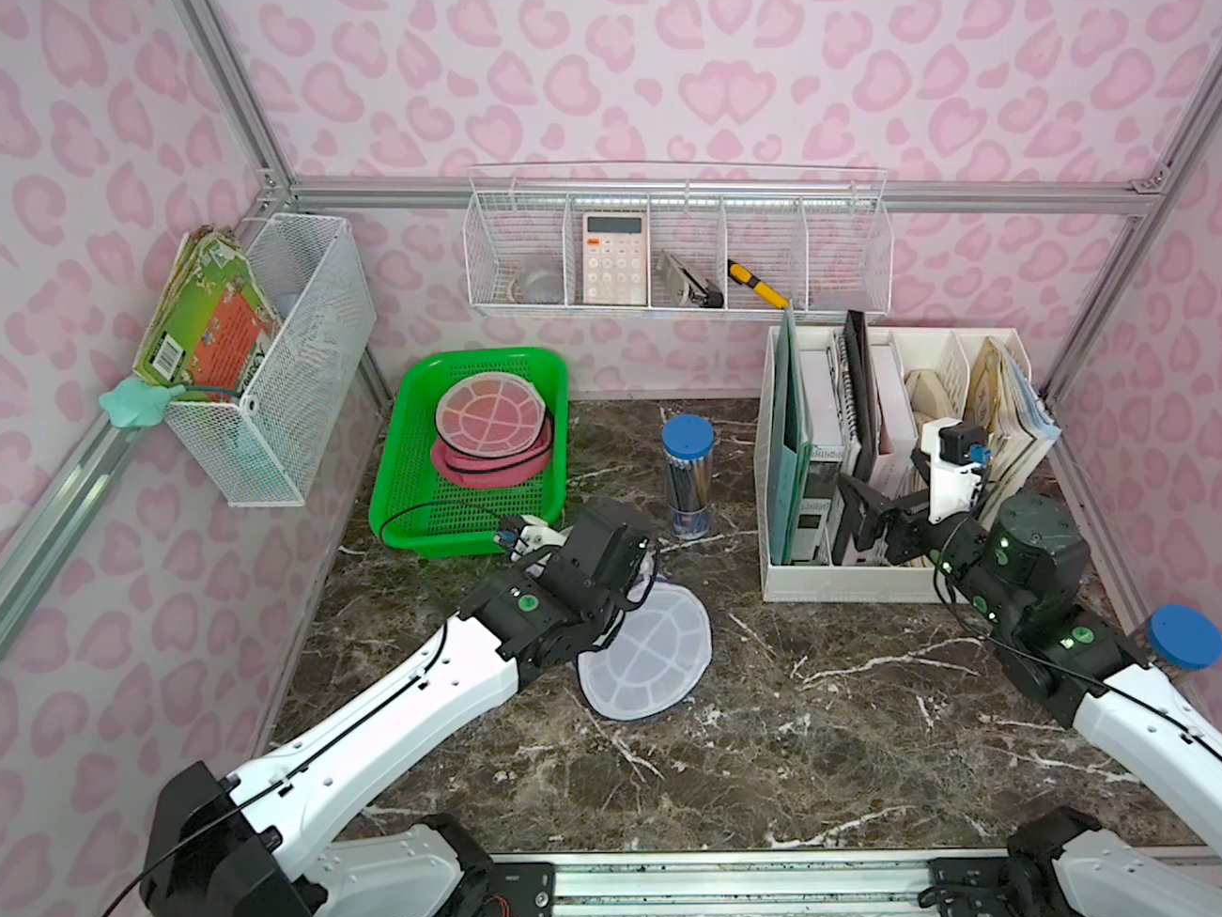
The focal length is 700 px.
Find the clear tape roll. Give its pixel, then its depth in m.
(543, 285), 0.951 m
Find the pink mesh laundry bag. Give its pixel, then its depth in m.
(493, 428), 1.144 m
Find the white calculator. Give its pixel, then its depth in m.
(614, 247), 0.961 m
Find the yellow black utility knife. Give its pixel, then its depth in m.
(734, 271), 1.006 m
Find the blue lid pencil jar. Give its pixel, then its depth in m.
(687, 441), 0.902 m
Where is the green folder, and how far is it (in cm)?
(790, 452), 74.8 cm
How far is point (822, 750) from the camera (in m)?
0.853
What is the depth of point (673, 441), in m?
0.900
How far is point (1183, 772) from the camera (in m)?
0.472
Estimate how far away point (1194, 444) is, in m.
0.952
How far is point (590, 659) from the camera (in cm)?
77.7
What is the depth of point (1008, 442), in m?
0.826
